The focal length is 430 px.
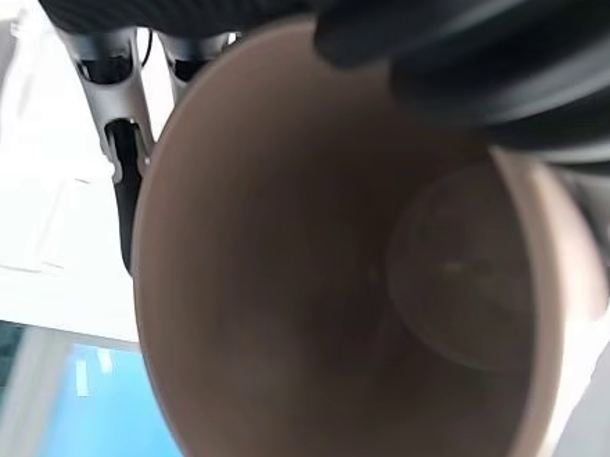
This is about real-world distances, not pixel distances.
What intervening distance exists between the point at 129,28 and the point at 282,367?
0.311 feet

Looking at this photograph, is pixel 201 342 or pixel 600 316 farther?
pixel 201 342

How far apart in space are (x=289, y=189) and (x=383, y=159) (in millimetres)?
28

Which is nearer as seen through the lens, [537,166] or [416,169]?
[537,166]

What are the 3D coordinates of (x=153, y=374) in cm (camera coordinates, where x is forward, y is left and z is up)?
(10.5, 3.8, -3.7)

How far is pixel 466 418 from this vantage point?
10.8 cm

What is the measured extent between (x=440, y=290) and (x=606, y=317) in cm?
5.6

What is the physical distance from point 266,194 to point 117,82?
50mm

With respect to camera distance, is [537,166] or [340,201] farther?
[340,201]

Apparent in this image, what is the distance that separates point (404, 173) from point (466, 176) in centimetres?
1.8

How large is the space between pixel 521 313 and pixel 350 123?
7.3 cm

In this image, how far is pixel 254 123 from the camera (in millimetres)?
107

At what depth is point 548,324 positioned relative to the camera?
0.064m

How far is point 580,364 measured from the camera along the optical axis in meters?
0.071

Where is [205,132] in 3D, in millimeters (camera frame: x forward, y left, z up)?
(105, 24, 23)

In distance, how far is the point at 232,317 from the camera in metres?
0.118

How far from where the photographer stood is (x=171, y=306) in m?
0.108

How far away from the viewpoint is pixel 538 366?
6.4cm

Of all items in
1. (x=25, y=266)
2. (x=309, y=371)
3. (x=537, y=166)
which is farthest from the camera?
(x=25, y=266)

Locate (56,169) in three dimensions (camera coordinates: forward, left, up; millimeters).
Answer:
(1025, 607, 143)

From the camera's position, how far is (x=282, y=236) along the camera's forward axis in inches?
5.12

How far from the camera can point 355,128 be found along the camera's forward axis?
116 mm

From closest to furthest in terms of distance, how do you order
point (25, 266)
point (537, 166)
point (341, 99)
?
point (537, 166) < point (341, 99) < point (25, 266)
